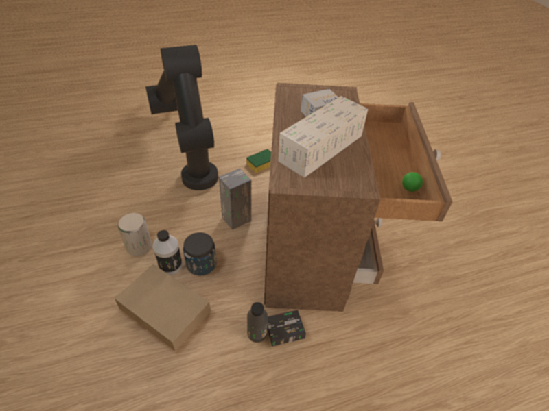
Along the camera's viewing axis, the bottle at (x=167, y=253) is 1.03 metres out.
Comparing how far the box at (x=285, y=328) and point (x=152, y=43) are from the camera, the farther is point (x=152, y=43).
Point (x=394, y=120) is at a depth of 1.05 metres.
The distance between the lens and point (x=119, y=257) is 1.13 metres.
